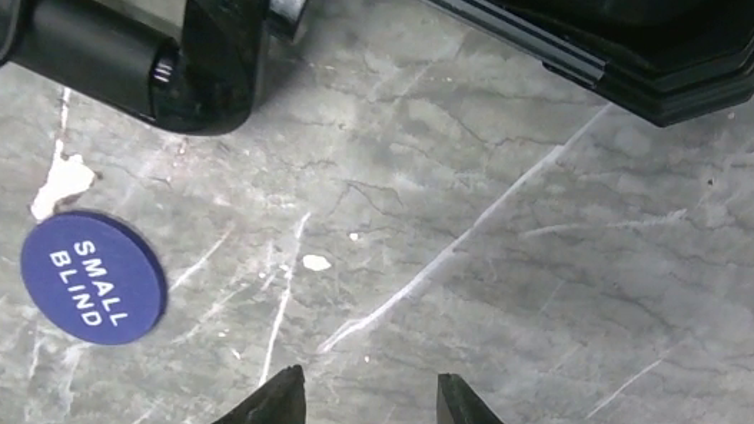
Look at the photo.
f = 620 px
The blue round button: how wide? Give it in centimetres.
Roughly 5 centimeters.
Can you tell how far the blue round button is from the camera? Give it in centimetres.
Roughly 20 centimeters.
